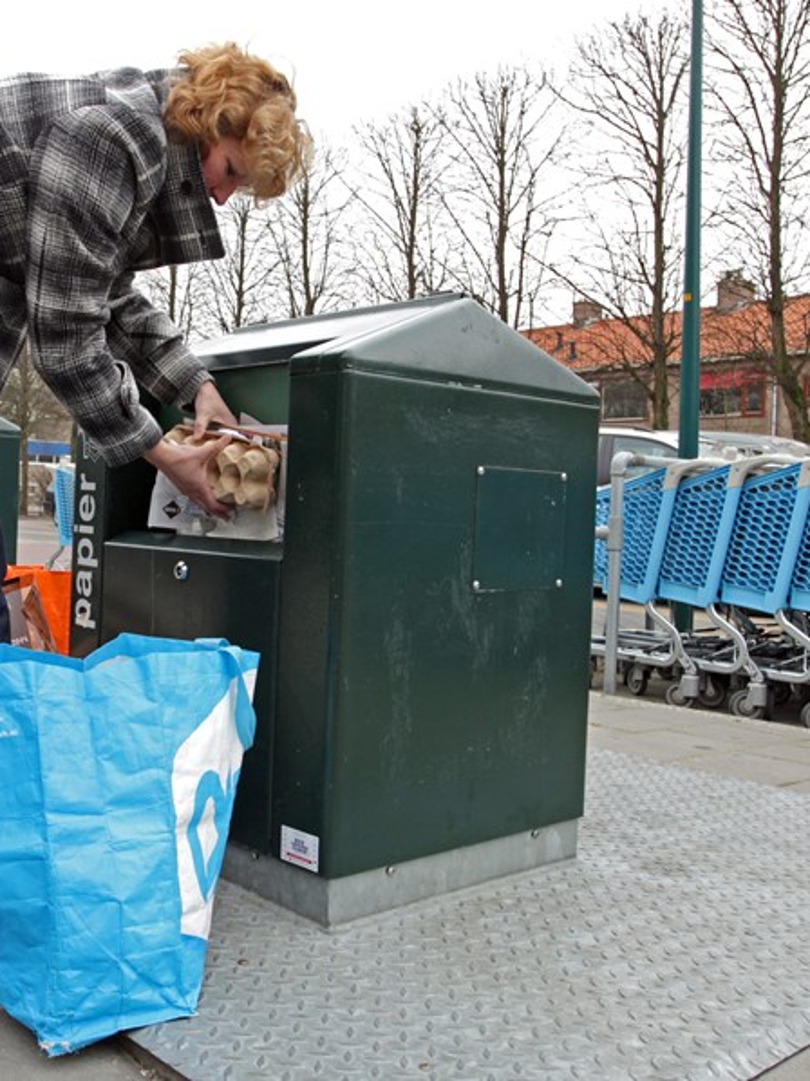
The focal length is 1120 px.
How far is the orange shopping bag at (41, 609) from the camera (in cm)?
329.7
